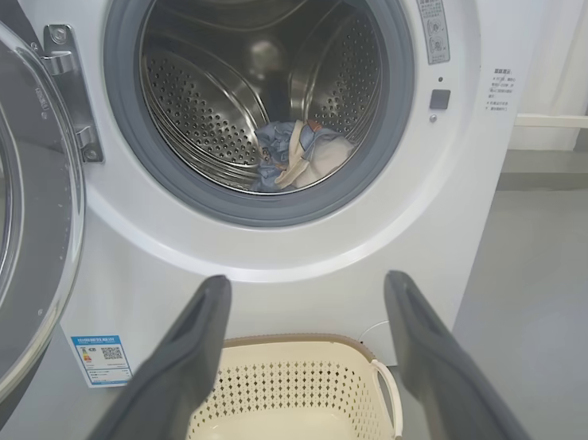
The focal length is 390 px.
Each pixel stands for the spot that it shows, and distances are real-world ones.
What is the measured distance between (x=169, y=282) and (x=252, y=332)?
0.142m

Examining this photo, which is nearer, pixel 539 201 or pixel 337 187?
pixel 337 187

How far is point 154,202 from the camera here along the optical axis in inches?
18.20

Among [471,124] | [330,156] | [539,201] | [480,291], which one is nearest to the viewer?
[471,124]

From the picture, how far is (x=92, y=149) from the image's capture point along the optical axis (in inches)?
16.31

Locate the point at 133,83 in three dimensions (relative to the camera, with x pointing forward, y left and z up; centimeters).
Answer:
(38.9, 15.7, 13.4)

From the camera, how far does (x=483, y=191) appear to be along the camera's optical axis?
46.8cm

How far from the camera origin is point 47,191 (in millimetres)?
301

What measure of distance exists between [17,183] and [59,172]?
49 millimetres

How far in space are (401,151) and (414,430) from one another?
1.314ft

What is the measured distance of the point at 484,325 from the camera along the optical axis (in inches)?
28.74

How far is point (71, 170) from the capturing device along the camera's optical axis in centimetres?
27.9

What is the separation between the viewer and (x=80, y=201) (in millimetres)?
291

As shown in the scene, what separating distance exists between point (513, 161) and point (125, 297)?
1.291 meters

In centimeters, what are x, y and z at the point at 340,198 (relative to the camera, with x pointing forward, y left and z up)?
(48.2, -5.8, 2.7)

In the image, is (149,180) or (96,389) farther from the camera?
(96,389)

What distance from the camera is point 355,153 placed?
0.480 metres

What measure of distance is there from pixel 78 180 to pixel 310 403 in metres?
0.466

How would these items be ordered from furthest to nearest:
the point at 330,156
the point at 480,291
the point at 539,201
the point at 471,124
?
the point at 539,201 > the point at 480,291 > the point at 330,156 > the point at 471,124

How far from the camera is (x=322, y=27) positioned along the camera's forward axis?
60.8 cm

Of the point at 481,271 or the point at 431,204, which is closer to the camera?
the point at 431,204

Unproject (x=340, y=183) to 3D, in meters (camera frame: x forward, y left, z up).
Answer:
(0.475, -0.057, 0.045)

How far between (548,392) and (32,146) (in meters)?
0.756
